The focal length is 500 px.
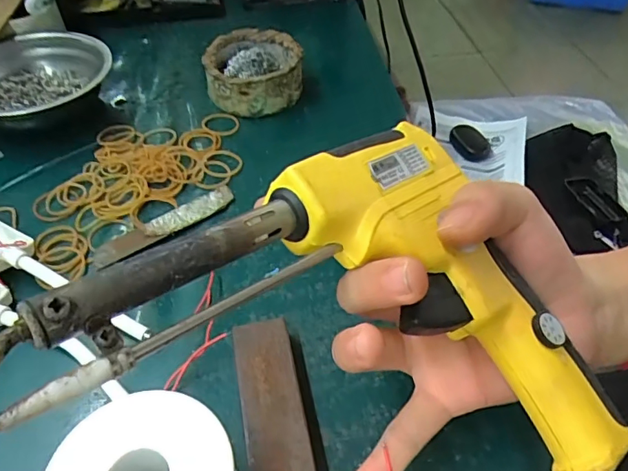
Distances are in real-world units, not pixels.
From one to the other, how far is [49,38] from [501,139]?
78.7 centimetres

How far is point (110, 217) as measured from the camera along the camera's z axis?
1.139 ft

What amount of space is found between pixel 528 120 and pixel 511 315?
903 mm

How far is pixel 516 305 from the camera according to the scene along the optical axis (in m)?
0.188

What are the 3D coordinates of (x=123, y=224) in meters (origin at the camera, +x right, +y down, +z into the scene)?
(-0.129, -0.007, 0.342)

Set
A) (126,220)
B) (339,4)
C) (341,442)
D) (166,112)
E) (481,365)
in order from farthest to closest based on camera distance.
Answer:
(339,4) > (166,112) > (126,220) > (341,442) > (481,365)

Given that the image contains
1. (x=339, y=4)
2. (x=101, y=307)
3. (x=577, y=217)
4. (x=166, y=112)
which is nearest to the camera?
(x=101, y=307)

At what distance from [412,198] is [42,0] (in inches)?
18.28

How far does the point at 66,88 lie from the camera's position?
44.6cm

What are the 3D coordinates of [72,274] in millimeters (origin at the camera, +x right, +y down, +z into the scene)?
(-152, 25, 317)

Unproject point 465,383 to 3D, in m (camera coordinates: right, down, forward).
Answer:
(0.062, 0.061, 0.206)

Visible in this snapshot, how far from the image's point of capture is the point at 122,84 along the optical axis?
18.43 inches

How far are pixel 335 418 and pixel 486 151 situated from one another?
0.793m

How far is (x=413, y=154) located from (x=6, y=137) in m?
0.351

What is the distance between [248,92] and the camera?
408mm

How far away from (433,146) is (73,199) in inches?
10.73

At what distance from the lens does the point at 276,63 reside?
18.28 inches

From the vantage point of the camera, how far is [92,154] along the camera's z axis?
391 mm

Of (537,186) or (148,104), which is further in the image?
(537,186)

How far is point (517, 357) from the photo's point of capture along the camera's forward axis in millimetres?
185

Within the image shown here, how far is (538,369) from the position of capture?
0.183 meters

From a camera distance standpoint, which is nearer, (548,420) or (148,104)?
(548,420)

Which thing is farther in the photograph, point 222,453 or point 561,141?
point 561,141
